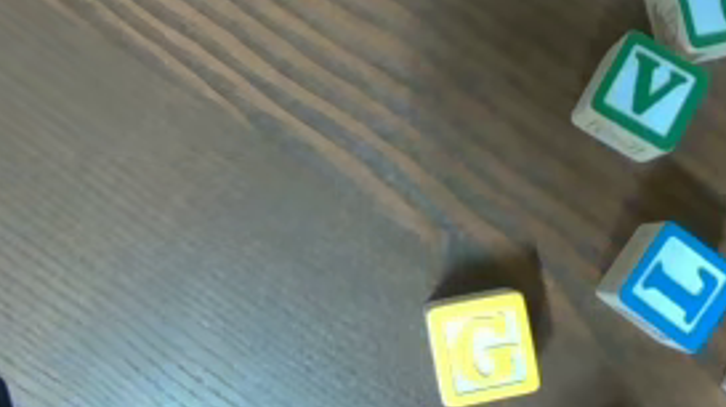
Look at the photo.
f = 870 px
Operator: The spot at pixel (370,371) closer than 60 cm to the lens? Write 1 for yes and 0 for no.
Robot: 1
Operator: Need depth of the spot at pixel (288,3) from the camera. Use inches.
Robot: Looks like 11.9 in.
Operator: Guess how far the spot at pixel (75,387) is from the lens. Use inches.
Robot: 11.8 in from the camera.
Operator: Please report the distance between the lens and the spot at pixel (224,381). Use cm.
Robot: Close to 29.7 cm.
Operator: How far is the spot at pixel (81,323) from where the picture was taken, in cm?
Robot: That's 30.0 cm.
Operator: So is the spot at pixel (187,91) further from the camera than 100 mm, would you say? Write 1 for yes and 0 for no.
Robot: 1
